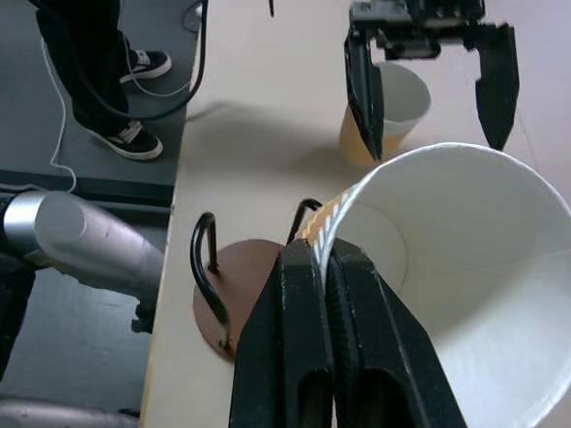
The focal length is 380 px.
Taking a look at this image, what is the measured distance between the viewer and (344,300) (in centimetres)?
6.9

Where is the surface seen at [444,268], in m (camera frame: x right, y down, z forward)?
(0.059, 0.020, 0.143)

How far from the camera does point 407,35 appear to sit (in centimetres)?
22.9

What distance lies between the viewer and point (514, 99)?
21.8 cm

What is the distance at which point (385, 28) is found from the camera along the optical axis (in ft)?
0.732

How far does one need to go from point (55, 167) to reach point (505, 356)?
1329mm

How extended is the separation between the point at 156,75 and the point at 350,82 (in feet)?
4.258

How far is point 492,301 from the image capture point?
0.400 feet

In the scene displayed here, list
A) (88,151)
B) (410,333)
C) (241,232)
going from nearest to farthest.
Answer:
1. (410,333)
2. (241,232)
3. (88,151)

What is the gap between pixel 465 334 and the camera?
12.4cm

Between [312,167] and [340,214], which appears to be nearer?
[340,214]

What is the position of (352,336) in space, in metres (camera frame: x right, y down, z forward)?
(0.011, 0.020, 0.063)

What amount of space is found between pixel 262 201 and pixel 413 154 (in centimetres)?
27.6

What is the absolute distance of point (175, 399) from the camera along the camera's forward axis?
0.284 meters

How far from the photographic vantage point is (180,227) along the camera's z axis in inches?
13.34

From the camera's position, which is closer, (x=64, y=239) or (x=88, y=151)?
(x=64, y=239)

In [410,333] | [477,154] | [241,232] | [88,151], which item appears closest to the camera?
[410,333]

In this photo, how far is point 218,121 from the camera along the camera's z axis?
40.1 cm

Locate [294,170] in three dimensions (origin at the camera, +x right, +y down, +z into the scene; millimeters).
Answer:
(9, -44, 386)

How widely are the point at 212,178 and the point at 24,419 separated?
1.023 ft

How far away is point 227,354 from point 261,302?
0.252 metres

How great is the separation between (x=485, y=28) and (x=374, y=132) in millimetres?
96
